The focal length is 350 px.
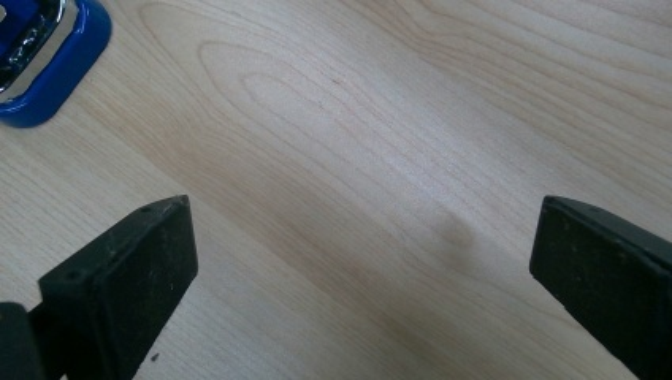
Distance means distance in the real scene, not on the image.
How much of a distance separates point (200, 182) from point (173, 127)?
2.4 cm

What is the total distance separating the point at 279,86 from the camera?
0.427 feet

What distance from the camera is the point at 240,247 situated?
0.123 meters

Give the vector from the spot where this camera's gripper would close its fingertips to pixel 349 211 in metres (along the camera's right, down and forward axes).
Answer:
(-0.004, 0.001, 0.011)

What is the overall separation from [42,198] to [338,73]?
120 mm

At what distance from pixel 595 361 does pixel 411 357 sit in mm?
62

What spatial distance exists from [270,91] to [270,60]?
12 millimetres

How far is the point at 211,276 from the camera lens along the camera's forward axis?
0.401 feet

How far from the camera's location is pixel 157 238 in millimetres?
71

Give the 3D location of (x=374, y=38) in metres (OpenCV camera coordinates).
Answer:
(0.015, -0.058, 0.132)

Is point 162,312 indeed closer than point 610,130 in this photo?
Yes

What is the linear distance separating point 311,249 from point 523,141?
86 millimetres

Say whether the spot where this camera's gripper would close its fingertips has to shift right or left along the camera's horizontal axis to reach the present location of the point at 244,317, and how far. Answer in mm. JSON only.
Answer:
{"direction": "left", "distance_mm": 40}

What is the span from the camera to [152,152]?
0.422 ft

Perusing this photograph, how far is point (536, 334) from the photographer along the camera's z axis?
0.383ft

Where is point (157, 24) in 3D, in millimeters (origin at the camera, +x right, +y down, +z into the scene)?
(-70, -65, 135)

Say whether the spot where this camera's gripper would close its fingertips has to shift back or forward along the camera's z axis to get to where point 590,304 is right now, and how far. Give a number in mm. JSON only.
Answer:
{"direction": "back", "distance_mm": 40}

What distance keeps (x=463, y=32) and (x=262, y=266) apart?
116mm

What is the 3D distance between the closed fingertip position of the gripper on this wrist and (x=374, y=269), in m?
0.024

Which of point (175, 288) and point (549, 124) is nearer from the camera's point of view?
point (175, 288)

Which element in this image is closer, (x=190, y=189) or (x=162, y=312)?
(x=162, y=312)

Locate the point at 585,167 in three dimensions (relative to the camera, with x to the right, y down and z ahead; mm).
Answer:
(90, -8, 123)

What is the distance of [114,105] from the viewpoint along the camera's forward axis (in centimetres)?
13.1

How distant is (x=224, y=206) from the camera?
0.125 m

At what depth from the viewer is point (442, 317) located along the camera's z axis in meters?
0.118
